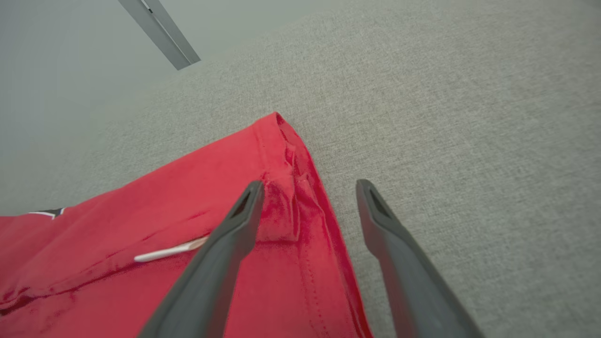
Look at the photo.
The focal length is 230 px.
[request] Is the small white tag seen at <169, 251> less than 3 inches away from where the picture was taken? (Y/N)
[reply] N
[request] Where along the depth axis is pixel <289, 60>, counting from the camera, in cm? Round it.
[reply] 23 centimeters
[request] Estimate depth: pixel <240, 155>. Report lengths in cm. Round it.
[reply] 15 centimeters
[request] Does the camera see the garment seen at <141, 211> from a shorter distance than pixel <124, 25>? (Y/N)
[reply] Y
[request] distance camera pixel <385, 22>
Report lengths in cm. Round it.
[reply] 22 centimeters
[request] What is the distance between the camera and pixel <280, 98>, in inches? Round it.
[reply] 8 inches
